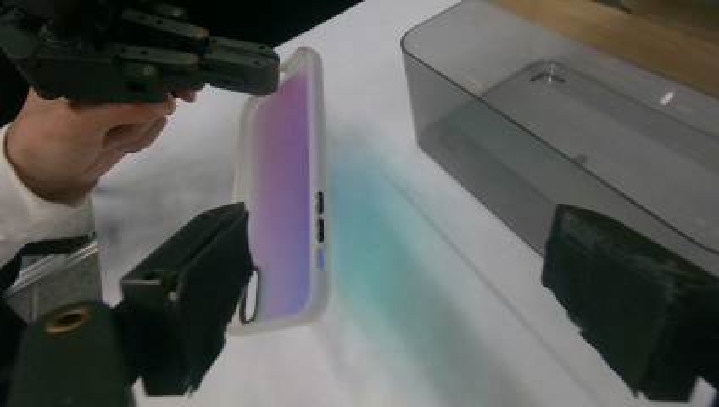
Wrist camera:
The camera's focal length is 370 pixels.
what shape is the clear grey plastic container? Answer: It's a rectangular open box with rounded corners.
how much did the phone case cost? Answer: Can't tell from a photo.
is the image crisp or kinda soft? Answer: It's a bit soft and grainy, without much fine detail.
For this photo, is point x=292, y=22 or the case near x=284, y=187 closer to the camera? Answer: The case near x=284, y=187
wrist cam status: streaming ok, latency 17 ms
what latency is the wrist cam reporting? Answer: 17 ms
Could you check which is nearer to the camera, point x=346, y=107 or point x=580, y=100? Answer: Point x=580, y=100
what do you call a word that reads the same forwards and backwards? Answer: It's called a palindrome.
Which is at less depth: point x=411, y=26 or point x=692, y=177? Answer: Point x=692, y=177
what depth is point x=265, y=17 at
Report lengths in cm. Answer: About 56.7 cm
